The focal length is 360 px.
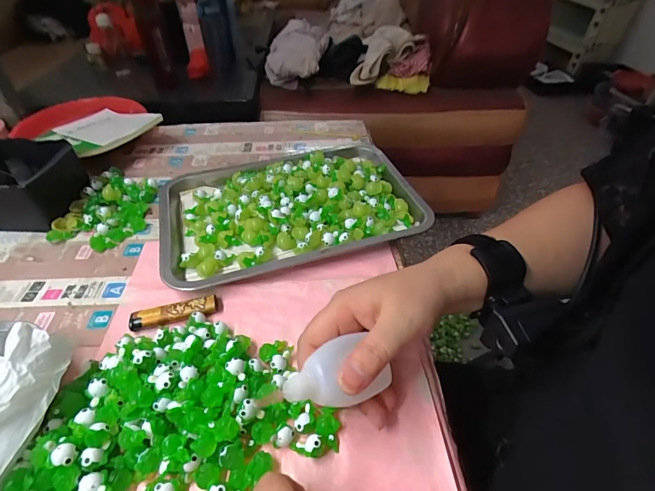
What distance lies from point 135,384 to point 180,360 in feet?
0.120

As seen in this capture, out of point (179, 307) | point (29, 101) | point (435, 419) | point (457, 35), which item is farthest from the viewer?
point (29, 101)

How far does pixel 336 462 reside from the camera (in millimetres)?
264

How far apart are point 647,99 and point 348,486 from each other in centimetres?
226.2

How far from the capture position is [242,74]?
1.170 metres

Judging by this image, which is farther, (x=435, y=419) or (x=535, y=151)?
(x=535, y=151)

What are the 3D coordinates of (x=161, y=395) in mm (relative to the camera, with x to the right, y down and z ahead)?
(-127, 115, 279)

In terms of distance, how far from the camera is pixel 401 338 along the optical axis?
0.245 m

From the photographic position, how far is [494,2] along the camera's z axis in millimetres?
874

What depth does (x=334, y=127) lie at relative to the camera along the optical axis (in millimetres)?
622

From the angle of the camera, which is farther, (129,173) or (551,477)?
(129,173)

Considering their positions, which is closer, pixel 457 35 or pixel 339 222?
pixel 339 222

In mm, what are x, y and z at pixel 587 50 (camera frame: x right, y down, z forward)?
(1459, -1094, 2037)

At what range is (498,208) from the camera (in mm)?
1553

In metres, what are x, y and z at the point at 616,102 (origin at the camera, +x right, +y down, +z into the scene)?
(1.418, -0.703, 1.782)

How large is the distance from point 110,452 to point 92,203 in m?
0.324

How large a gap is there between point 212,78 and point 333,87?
39.5 centimetres

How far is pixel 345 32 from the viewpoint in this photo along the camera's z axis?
1343 millimetres

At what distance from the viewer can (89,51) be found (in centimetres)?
116.0

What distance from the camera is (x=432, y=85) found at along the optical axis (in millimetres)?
1098

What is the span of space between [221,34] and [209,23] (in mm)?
58

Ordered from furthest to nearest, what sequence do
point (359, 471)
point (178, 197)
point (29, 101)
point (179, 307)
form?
point (29, 101)
point (178, 197)
point (179, 307)
point (359, 471)

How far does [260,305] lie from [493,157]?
1.118 m
